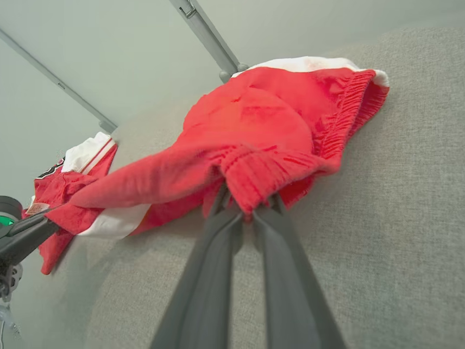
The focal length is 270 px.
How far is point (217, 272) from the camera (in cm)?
6.4
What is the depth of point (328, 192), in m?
0.18
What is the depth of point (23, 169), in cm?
106.4
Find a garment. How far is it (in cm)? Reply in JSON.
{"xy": [300, 98], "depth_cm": 20.0}
